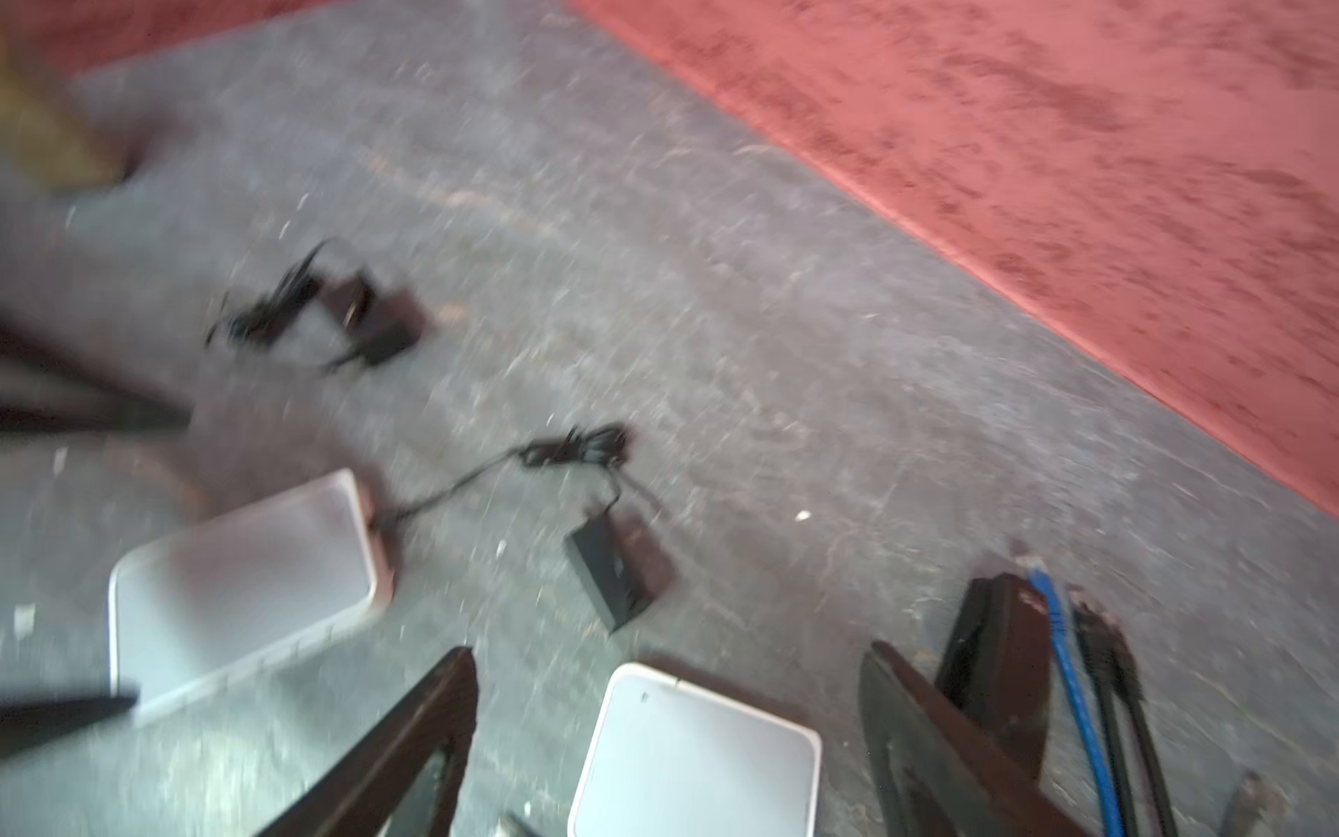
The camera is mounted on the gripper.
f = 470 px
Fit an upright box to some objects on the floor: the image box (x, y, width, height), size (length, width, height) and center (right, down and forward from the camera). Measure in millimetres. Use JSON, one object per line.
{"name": "black power adapter", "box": [206, 239, 224, 133], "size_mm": [118, 74, 30], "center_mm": [-215, -65, 298]}

